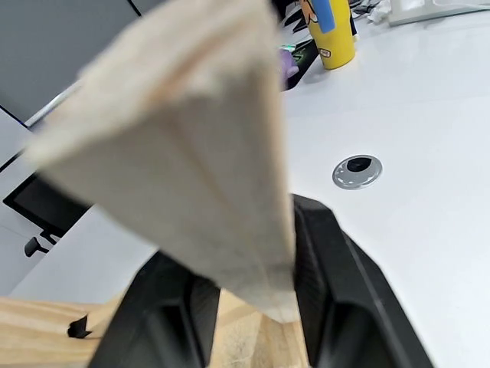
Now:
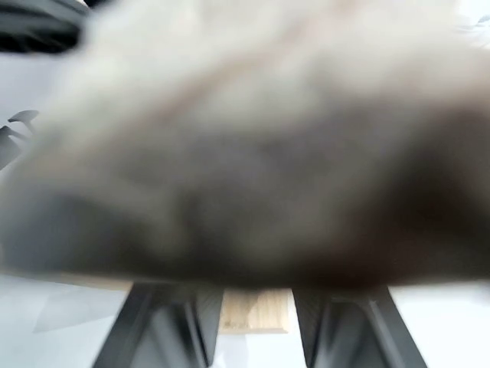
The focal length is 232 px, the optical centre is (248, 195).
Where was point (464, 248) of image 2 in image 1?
on the gripper
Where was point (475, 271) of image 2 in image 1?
on the gripper
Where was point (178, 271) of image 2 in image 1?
on the gripper
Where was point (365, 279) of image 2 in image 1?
on the gripper
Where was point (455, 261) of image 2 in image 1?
on the gripper
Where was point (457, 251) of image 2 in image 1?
on the gripper
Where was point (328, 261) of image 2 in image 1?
on the gripper
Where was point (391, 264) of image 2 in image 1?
on the gripper
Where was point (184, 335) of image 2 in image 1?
on the gripper
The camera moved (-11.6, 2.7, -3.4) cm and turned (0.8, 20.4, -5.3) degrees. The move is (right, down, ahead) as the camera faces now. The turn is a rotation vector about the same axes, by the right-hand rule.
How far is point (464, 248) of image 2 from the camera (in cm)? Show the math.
In image 1: it moves with the camera, so can't triangulate
Estimated depth ≈ 5.2 cm
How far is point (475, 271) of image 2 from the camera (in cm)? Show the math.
In image 1: it moves with the camera, so can't triangulate
Estimated depth ≈ 4.9 cm
